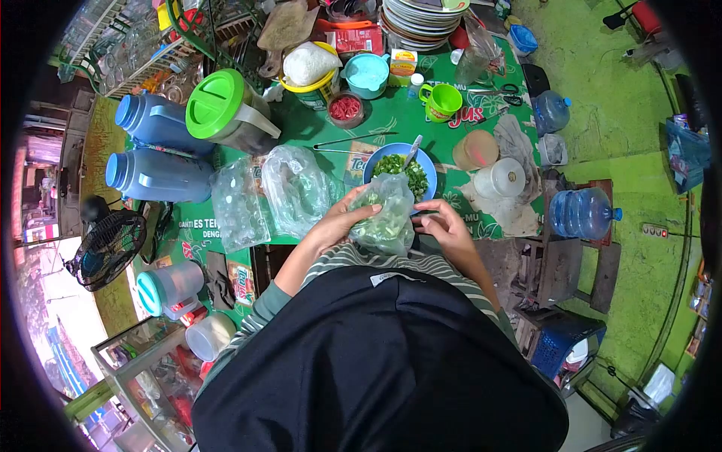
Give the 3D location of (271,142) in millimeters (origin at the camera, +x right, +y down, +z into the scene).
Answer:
(-265, -218, 584)

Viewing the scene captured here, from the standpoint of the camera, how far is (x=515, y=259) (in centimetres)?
135.9

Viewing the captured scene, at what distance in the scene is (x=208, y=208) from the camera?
594mm

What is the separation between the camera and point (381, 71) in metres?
0.48

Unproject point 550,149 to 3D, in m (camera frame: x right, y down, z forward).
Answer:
(1.212, -0.467, 1.112)

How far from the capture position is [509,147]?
530 mm

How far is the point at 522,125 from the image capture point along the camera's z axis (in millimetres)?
551

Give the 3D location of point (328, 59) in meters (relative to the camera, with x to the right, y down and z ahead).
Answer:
(-0.079, -0.338, 0.398)

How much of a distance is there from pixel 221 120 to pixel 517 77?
2.779ft

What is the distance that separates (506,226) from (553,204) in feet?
2.43

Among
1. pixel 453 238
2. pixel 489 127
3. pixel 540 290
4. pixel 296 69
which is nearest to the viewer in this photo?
pixel 453 238

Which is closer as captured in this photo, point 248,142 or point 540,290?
point 248,142

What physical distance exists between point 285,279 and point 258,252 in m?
0.34

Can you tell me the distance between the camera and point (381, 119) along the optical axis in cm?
57.6

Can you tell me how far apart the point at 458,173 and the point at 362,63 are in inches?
14.94

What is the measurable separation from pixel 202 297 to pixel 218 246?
21.6 centimetres

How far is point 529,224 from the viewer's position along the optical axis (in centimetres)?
56.5

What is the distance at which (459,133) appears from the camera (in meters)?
0.57

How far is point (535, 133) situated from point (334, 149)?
620mm

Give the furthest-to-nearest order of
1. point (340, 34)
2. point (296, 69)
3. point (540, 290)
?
point (540, 290) → point (340, 34) → point (296, 69)

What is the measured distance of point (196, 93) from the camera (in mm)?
328

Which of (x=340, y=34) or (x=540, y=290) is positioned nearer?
(x=340, y=34)

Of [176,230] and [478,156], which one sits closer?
[478,156]
